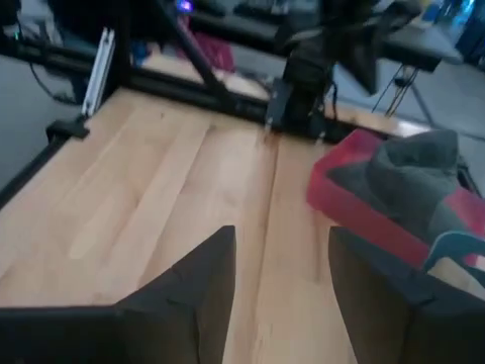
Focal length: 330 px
Compared with the fingertips, the bin at 379,222 sits off to the side by 16 cm to the right.
Counting only the direction the gripper points, the bin at 379,222 is ahead of the jaw tips by 32 cm.
